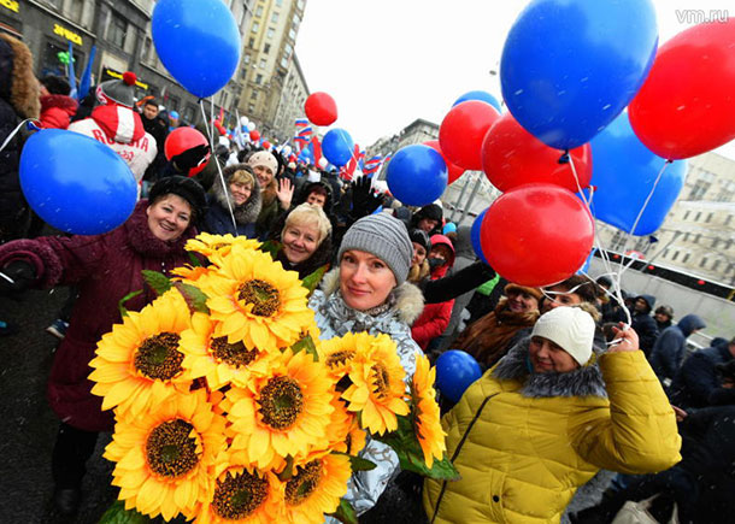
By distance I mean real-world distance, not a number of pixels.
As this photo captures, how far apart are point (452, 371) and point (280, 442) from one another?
197 centimetres

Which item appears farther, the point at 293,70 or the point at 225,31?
the point at 293,70

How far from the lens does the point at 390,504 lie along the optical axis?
112 inches

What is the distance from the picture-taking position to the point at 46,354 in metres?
3.05

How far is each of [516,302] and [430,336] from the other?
86 cm

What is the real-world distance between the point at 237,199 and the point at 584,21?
2818mm

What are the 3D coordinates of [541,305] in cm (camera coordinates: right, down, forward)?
(145, 36, 297)

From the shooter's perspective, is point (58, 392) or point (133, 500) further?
point (58, 392)

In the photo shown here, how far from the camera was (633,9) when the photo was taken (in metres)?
1.25

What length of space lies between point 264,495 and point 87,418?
1.65 meters

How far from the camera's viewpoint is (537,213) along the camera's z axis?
151 centimetres

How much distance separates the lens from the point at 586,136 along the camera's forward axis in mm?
1440

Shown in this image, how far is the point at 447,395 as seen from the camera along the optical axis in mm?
2498

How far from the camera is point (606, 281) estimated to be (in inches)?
257

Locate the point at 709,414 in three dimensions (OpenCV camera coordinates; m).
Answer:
(2.47, 1.11, 2.58)

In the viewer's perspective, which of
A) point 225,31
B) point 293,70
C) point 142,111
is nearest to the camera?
point 225,31

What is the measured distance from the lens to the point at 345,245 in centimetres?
154

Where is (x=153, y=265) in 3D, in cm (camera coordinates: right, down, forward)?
(-112, 2, 186)

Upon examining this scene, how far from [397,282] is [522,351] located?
3.09ft

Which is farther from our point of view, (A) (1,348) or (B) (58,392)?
(A) (1,348)

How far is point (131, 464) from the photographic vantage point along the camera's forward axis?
2.04 ft

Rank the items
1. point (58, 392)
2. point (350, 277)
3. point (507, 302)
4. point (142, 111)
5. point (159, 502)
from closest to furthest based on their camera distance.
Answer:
point (159, 502)
point (350, 277)
point (58, 392)
point (507, 302)
point (142, 111)

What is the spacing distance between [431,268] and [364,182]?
1174 mm
